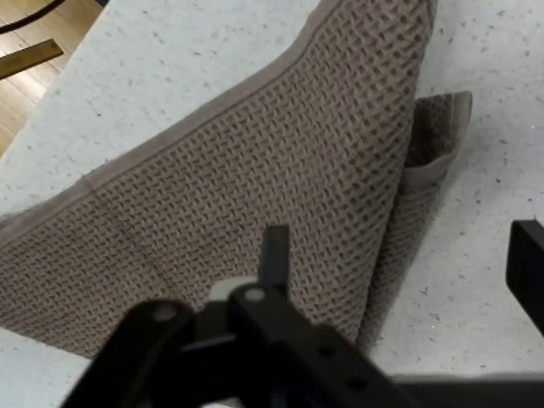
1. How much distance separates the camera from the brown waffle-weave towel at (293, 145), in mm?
223 mm
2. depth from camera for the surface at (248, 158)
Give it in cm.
23.8 cm
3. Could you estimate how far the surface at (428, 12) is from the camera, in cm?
18.2 cm
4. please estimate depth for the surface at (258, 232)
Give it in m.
0.249 m
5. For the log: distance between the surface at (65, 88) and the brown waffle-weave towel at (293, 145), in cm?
11.4 cm
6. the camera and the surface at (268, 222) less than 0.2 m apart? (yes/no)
No
